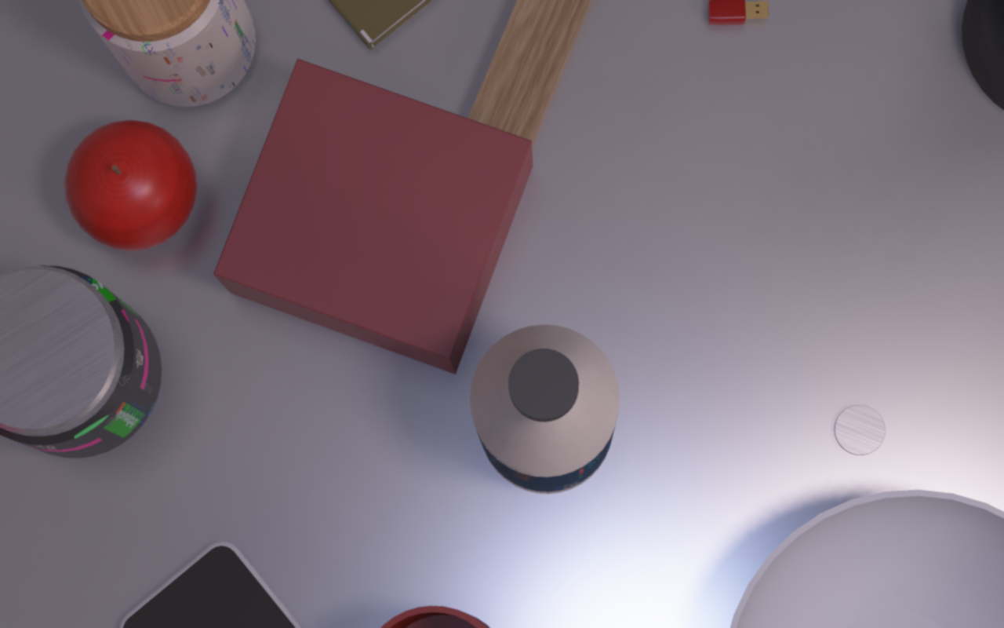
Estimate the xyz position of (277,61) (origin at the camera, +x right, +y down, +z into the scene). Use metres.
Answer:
(-0.117, -0.131, 1.123)

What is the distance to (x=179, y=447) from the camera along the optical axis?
1.093 meters

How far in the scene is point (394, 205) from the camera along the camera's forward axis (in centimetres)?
105.1

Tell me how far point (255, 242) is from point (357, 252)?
5.0cm

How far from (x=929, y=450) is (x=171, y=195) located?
0.399 metres

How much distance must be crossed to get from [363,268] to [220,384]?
0.108 meters

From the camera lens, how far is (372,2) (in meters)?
1.114

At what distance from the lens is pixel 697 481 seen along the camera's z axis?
1.083 meters

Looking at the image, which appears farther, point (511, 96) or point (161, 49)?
point (511, 96)

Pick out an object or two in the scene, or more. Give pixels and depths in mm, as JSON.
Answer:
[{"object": "jar", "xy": [72, 363], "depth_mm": 1002}, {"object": "box", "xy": [376, 216], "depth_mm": 1050}]

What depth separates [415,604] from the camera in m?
1.078

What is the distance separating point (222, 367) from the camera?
1099mm

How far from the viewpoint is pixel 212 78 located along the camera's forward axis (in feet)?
3.542

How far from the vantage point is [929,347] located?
1.090m

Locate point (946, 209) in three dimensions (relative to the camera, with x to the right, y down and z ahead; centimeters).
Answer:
(22.7, -5.3, 110.1)

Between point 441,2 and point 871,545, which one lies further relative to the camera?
point 441,2

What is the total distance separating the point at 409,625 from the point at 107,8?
33.5cm
